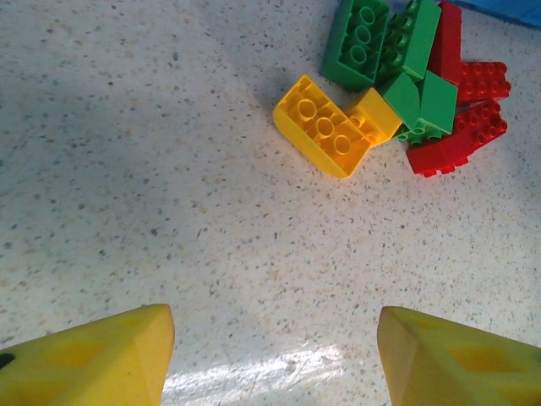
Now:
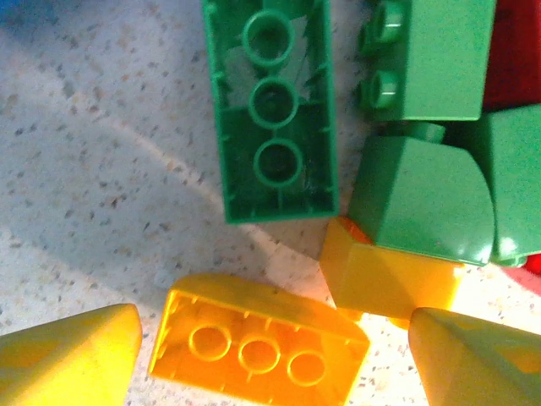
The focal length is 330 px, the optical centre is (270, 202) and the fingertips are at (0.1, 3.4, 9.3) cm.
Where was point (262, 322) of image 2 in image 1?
[330, 114]
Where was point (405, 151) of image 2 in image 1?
[399, 77]
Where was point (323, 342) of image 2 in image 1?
[351, 135]
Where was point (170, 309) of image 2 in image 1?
[298, 83]
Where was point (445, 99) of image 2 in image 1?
[416, 62]
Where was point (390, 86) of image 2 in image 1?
[400, 56]
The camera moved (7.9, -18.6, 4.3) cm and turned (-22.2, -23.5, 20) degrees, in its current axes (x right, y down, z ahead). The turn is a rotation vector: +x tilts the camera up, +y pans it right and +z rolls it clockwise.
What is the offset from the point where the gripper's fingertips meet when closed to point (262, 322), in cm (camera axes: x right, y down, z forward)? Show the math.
Match in image 1: (330, 114)
Lens distortion: small
Without the rotation = (330, 114) rotated by (22.2, 23.5, -20) degrees = (445, -136)
Disparity in y = -136 - 322 = -458 px
Pixels from centre = -136 - 202 = -338 px
Depth = (focal length * move down - pixels from centre * move ahead) / disparity = (330 * (-18.6) - (-338) * 4.3) / (-458) = (-6138 - (-1453.4)) / (-458) = -4684.6 / (-458) = 10.2 cm
Right of the camera = (x - centre x) * depth / focal length = (262 - 270) * 10.2 / 330 = -0.2 cm
Down from the camera = (y - centre y) * depth / focal length = (322 - 202) * 10.2 / 330 = 3.7 cm
From the fingertips = (right, down, depth) - fingertips = (-0.2, 3.7, 10.2) - (0.1, 3.4, 9.3) = (-0.3, 0.3, 0.9) cm
Would the fingertips close on that exact spot? maybe
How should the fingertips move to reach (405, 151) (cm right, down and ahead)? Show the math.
Match in image 1: (399, 77)
Lens distortion: small
Without the rotation = (399, 77) rotated by (22.2, 23.5, -20) degrees = (564, -300)
Disparity in y = -300 - 151 = -451 px
Pixels from centre = -300 - 202 = -502 px
Depth = (focal length * move down - pixels from centre * move ahead) / disparity = (330 * (-18.6) - (-502) * 4.3) / (-451) = (-6138 - (-2158.6)) / (-451) = -3979.4 / (-451) = 8.8 cm
Right of the camera = (x - centre x) * depth / focal length = (405 - 270) * 8.8 / 330 = 3.6 cm
Down from the camera = (y - centre y) * depth / focal length = (151 - 202) * 8.8 / 330 = -1.4 cm
From the fingertips = (right, down, depth) - fingertips = (3.6, -1.4, 8.8) - (0.1, 3.4, 9.3) = (3.5, -4.8, -0.5) cm
Would the fingertips close on that exact spot? no
